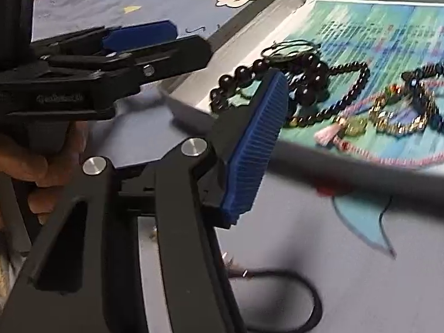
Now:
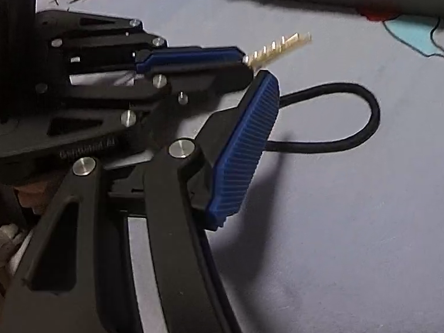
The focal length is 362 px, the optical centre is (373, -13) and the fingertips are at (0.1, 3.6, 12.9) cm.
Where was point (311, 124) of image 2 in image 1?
[255, 306]
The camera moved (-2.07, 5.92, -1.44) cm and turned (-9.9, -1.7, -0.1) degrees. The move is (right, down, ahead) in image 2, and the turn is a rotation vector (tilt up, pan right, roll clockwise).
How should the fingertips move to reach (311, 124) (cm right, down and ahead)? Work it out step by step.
Same point in image 1: (255, 306)
Lens distortion: too large to triangulate
Depth ≈ 14.0 cm
Right of the camera ≈ -2.6 cm
Down from the camera ≈ 5.6 cm
Offset = (right, down, depth) − fingertips = (-2.6, 5.6, 14.0) − (0.1, 3.6, 12.9) = (-2.7, 2.0, 1.1) cm
Between the fingers? no
